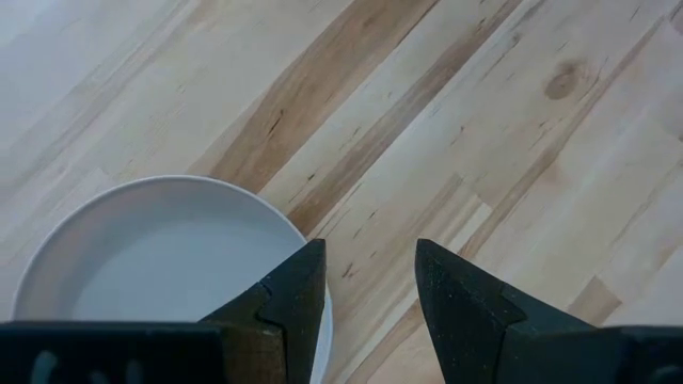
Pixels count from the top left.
**Question:** Under 4.2 inches from my fingertips to the cream plate at (160, 256)?
**Answer:** nope

